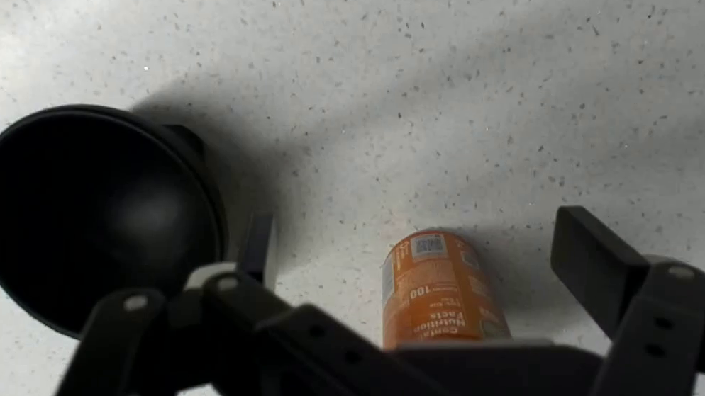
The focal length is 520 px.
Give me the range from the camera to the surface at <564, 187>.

The depth is 28.0 centimeters.

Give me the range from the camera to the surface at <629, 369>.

The depth is 8.4 centimeters.

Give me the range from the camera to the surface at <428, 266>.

The depth is 25.2 centimeters.

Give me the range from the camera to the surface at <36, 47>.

The depth is 25.8 centimeters.

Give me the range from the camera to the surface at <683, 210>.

The depth is 28.2 centimeters.

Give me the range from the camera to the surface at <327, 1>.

The depth is 24.7 centimeters.

